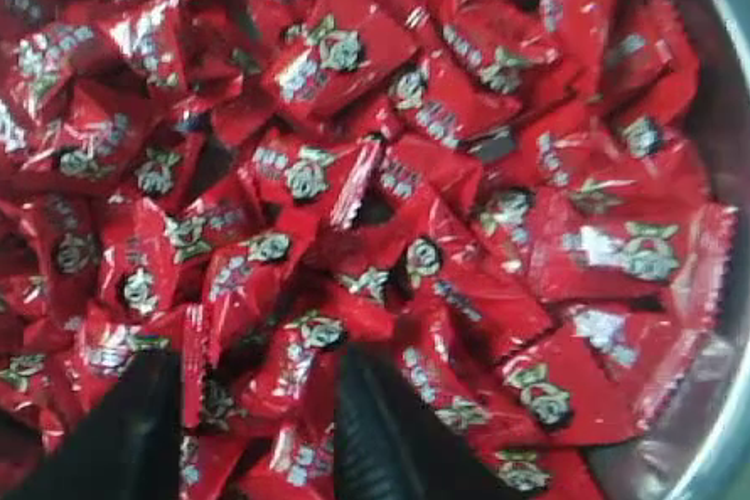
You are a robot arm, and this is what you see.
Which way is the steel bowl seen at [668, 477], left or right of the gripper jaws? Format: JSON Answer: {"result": "right"}
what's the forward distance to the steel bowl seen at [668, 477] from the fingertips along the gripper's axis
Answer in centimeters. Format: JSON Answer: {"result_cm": 4.6}
